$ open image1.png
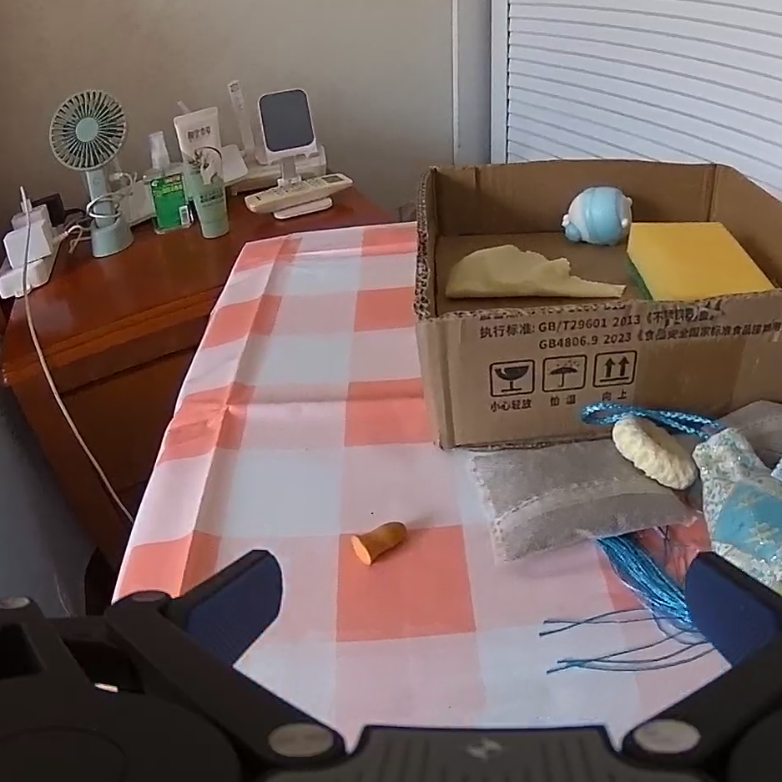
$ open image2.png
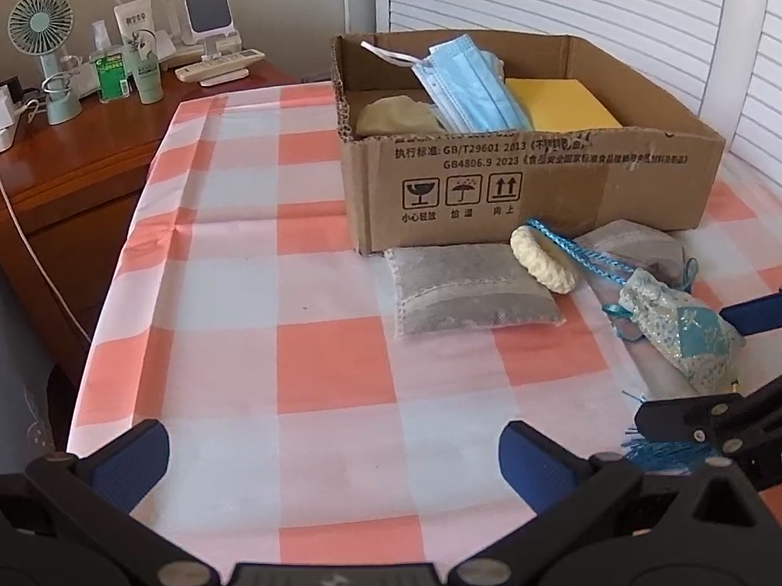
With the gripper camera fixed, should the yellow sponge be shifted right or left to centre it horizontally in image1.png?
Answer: left
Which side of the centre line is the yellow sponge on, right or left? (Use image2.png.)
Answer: right
